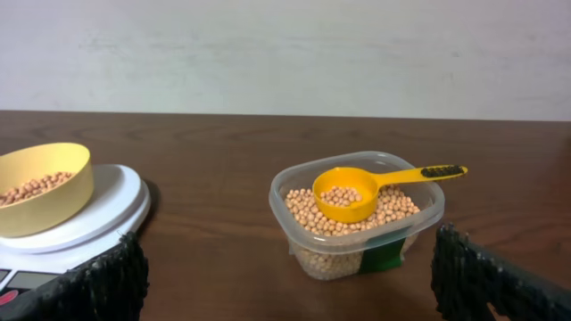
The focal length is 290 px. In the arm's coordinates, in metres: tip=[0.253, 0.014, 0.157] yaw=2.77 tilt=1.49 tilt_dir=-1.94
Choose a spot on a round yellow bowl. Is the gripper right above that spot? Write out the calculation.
Round yellow bowl: at (28, 217)
Where the gripper would land: below the picture
Gap right in the picture: about -0.230 m
Gap up in the picture: about 0.131 m
Picture right, in the arm's axes = (cos(yaw), sin(yaw)) = (cos(2.77), sin(2.77)) = (-0.932, 0.363)
Picture up, in the arm's axes = (-sin(yaw), cos(yaw)) = (-0.363, -0.932)
Move = gap right * picture right + gap up * picture up = -0.230 * (-0.932, 0.363) + 0.131 * (-0.363, -0.932) = (0.167, -0.206) m
Target = tip + move = (0.253, 0.014) + (0.167, -0.206) = (0.420, -0.192) m
Length of the move = sqrt(0.167^2 + (-0.206)^2) = 0.265 m
Lined up (within 0.02 m)? 0.265 >= 0.02, so no
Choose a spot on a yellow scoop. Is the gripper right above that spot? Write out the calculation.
Yellow scoop: at (343, 176)
Where the gripper would land: below the picture
Gap right in the picture: about 0.061 m
Gap up in the picture: about 0.196 m
Picture right, in the arm's axes = (cos(yaw), sin(yaw)) = (cos(2.77), sin(2.77)) = (-0.932, 0.363)
Picture up, in the arm's axes = (-sin(yaw), cos(yaw)) = (-0.363, -0.932)
Move = gap right * picture right + gap up * picture up = 0.061 * (-0.932, 0.363) + 0.196 * (-0.363, -0.932) = (-0.128, -0.161) m
Target = tip + move = (0.253, 0.014) + (-0.128, -0.161) = (0.125, -0.147) m
Length of the move = sqrt((-0.128)^2 + (-0.161)^2) = 0.206 m
Lined up (within 0.02 m)? 0.206 >= 0.02, so no
